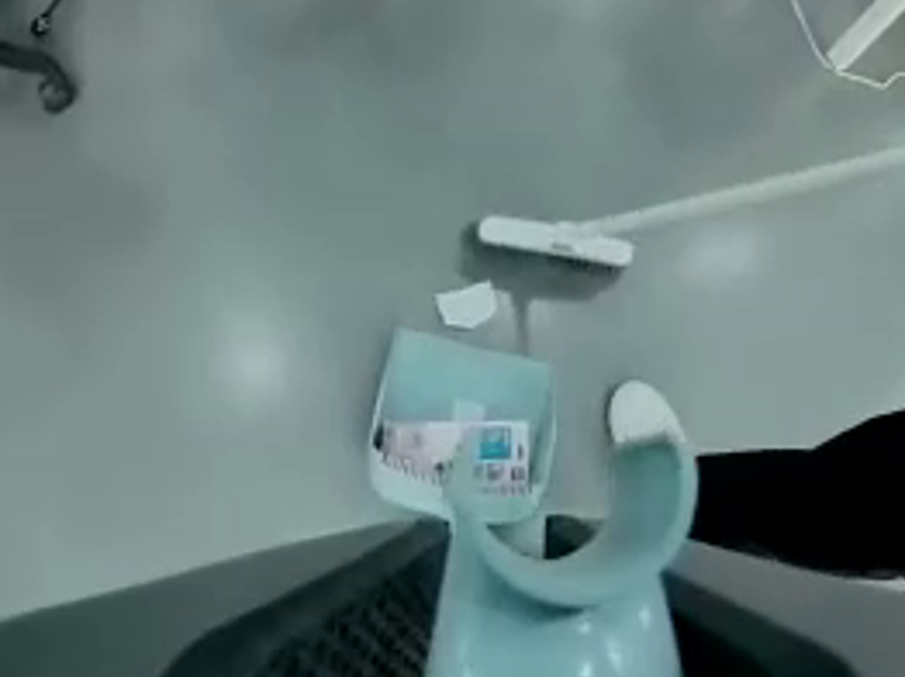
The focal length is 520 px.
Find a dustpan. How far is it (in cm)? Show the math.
Position in the image: (457, 426)
Opposite edges: (370, 412), (553, 449)
Apparent size = √((553 - 370)² + (449 - 412)²) = 187 px
True size ≈ 26.5 cm
Depth = focal length · true size / apparent size = 520 · 26.5 / 187 = 73.7 cm
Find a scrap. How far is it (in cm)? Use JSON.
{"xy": [471, 309], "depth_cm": 79.3}
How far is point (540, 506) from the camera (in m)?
0.707
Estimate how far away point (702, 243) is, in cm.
92.3
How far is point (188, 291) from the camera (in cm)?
71.3
